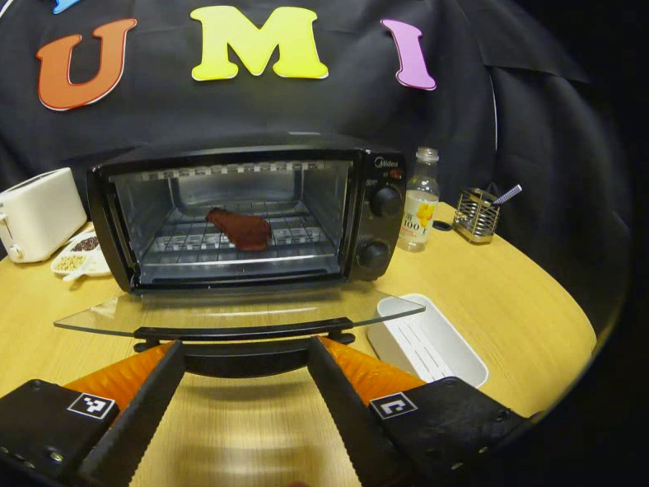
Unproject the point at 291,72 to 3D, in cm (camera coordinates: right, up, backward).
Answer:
(-4.5, 44.3, -48.3)

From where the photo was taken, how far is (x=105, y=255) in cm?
20.8

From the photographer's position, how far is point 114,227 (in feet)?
0.657

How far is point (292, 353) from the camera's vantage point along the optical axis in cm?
13.5

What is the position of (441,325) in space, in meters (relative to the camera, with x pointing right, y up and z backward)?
(0.123, -0.092, -0.237)

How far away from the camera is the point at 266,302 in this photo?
0.955 ft

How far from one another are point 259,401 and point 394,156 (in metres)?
0.277

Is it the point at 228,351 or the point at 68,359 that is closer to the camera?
the point at 228,351

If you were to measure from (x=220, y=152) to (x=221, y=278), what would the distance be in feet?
0.522

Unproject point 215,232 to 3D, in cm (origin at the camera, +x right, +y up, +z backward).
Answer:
(-15.1, 1.7, -34.2)

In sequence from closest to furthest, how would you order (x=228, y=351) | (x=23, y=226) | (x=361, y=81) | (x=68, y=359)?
(x=228, y=351)
(x=68, y=359)
(x=23, y=226)
(x=361, y=81)

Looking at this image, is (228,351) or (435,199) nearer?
(228,351)

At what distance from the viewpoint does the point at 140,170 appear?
0.180m

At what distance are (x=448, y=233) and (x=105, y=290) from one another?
60.5cm

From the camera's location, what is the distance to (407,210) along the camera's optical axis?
39.5cm

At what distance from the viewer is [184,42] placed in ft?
1.184

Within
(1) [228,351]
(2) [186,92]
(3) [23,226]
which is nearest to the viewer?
(1) [228,351]

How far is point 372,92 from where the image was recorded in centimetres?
55.9

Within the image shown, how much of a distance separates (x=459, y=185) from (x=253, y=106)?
0.691 m

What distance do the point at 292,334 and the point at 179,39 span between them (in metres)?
0.681

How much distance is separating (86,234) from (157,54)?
48.7cm

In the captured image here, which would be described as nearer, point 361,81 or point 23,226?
point 23,226

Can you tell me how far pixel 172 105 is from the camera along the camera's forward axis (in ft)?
1.389
